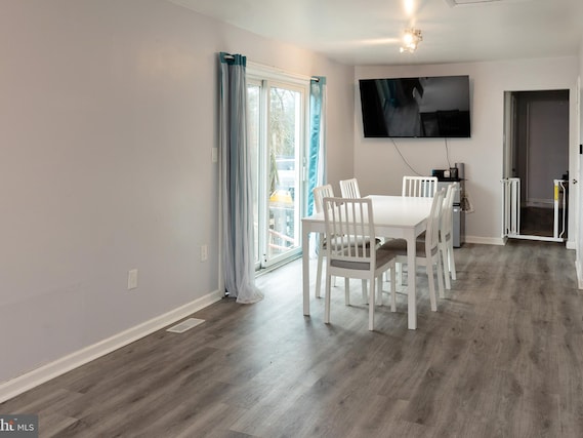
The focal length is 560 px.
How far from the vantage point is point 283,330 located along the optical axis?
3965 mm

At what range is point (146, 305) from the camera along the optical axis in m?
3.96

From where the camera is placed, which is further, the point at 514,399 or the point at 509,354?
the point at 509,354

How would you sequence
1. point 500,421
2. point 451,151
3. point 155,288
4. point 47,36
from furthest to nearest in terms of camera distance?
point 451,151, point 155,288, point 47,36, point 500,421

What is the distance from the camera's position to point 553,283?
5.24 metres

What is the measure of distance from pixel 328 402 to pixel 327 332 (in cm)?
110

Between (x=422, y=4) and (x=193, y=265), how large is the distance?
2699 millimetres

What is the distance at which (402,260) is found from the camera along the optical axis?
442 centimetres

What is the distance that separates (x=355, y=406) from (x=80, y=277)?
1803 millimetres

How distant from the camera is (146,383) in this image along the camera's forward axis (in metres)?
3.09

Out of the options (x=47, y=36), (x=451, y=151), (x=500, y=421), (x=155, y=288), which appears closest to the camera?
(x=500, y=421)

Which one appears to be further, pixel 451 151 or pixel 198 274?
pixel 451 151

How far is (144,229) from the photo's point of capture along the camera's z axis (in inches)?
154

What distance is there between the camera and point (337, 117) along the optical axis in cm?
729

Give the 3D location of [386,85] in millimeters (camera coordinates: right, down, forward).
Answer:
(1277, -1784, 7433)

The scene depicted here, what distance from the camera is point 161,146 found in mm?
4030

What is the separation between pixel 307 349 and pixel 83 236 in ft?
5.15

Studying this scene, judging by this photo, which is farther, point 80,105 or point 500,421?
point 80,105

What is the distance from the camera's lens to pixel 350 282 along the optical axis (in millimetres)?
5403

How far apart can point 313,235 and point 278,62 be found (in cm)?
211

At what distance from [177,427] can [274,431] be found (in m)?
0.45

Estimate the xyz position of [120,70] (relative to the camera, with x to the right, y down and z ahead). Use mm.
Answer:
(-1110, -964, 3613)

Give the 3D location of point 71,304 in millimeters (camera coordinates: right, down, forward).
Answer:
(-1311, 506, 3315)
